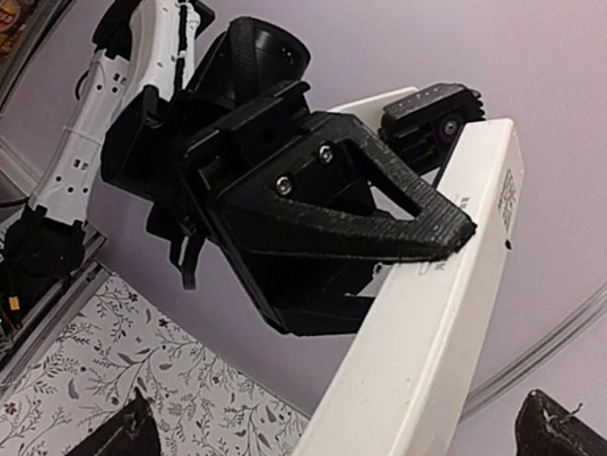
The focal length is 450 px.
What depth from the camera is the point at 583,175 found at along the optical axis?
635 mm

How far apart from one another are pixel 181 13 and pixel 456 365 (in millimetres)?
406

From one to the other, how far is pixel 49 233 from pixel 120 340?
22.3 cm

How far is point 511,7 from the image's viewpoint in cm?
53.5

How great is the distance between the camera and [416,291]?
11.5 cm

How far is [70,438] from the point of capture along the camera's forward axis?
43.0 cm

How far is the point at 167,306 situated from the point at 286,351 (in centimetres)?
22.3

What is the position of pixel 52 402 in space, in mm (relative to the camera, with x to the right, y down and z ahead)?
(-293, 206, 444)

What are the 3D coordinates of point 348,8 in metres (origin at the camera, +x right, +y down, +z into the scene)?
(0.058, -0.294, 0.552)

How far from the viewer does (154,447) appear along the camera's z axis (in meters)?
0.097

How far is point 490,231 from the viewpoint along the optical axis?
0.128 metres

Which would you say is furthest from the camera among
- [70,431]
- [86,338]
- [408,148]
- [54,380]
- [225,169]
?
[86,338]

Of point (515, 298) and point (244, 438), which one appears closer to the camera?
point (244, 438)

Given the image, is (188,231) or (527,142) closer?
(188,231)

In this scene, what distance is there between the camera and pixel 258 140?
0.543 ft

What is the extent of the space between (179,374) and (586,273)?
2.362 ft

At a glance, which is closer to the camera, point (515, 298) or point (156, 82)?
point (156, 82)

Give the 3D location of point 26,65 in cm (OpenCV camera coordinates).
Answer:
(-44.1, -24.5, 58.5)

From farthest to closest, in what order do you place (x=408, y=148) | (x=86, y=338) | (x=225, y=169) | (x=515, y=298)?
1. (x=515, y=298)
2. (x=86, y=338)
3. (x=408, y=148)
4. (x=225, y=169)

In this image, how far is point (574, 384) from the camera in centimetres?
67.1

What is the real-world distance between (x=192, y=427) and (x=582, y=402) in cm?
63.2

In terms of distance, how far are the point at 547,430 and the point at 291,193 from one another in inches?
4.27

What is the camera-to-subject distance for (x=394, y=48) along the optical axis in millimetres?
572
